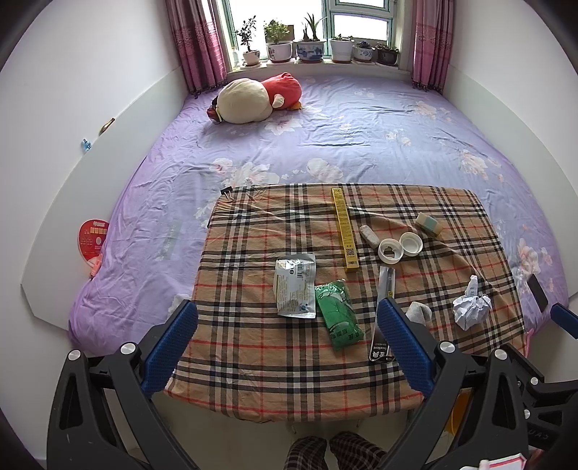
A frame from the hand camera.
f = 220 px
depth order the point at 173,76 vs the point at 264,154 - farther: The point at 173,76.
the point at 166,78 depth (from camera): 103.8 cm.
the point at 260,356 z-depth: 25.3 cm.
range offset the point at 441,119 behind the point at 180,208: 31.2 cm.
the point at 357,225 camera range: 35.6 cm.
